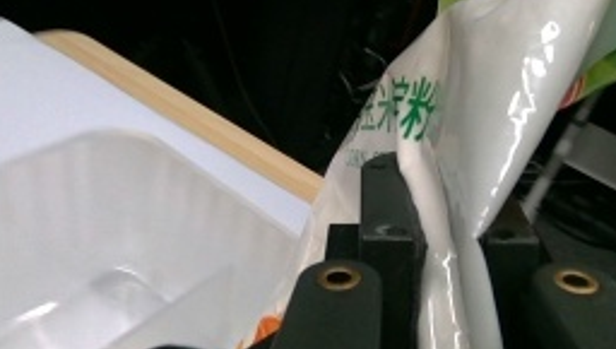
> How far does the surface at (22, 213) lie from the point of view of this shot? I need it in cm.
About 25.3 cm.
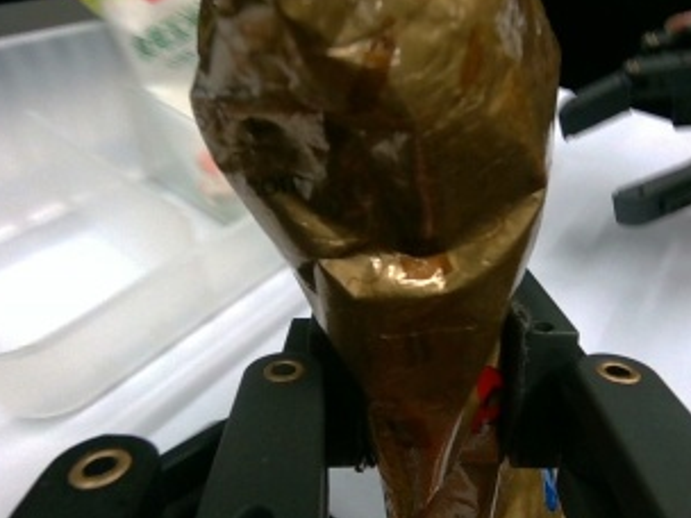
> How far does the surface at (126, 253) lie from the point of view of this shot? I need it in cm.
About 26.7 cm.
